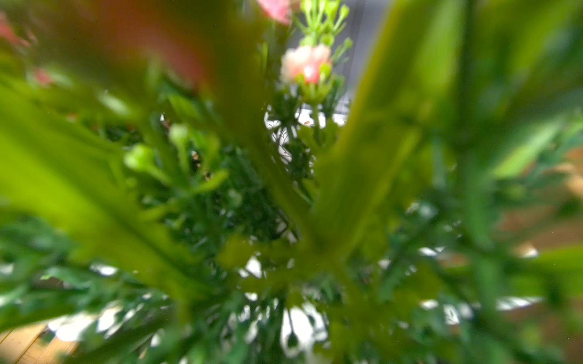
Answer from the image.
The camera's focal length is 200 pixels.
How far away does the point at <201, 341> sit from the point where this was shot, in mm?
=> Approximately 77 millimeters.
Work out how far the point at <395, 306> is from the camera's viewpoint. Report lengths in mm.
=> Approximately 98 millimeters.
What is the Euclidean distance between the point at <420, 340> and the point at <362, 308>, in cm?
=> Approximately 2.4 centimeters.
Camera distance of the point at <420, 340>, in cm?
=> Approximately 6.7 centimeters.
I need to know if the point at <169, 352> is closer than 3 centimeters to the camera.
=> Nope.
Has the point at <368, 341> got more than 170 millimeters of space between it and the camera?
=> Nope.
